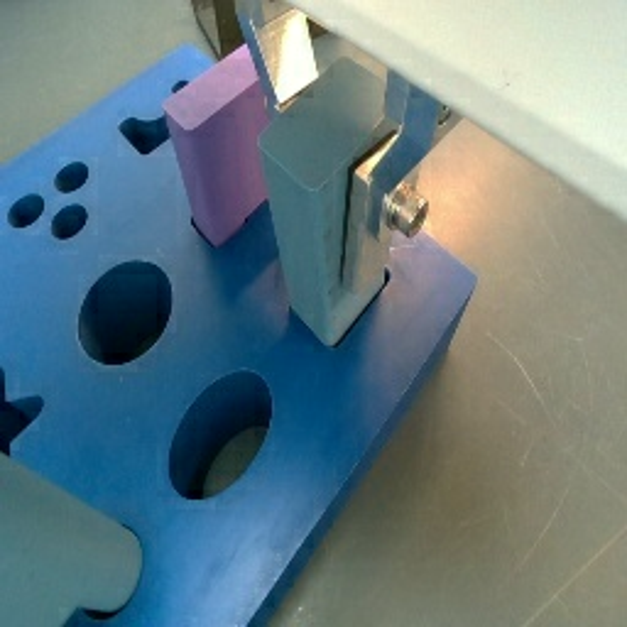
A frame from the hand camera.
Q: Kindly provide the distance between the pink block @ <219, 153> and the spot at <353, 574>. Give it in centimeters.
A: Just about 15.4 cm.
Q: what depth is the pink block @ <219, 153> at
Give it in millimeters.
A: 164 mm.
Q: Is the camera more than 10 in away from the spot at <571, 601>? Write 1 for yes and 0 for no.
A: 0
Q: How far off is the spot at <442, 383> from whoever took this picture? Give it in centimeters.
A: 21.3 cm, roughly.
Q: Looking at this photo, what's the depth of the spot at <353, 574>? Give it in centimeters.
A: About 17.5 cm from the camera.
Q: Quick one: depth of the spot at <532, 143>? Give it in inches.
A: Maybe 2.4 in.
